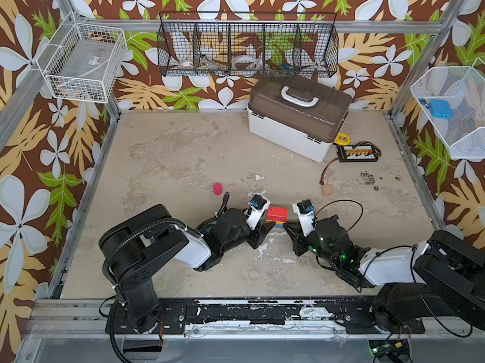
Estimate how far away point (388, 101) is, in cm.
123.8
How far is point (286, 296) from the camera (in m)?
0.81
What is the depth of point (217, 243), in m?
0.71
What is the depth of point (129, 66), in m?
1.09
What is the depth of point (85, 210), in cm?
99.1
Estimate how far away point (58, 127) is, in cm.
88.8
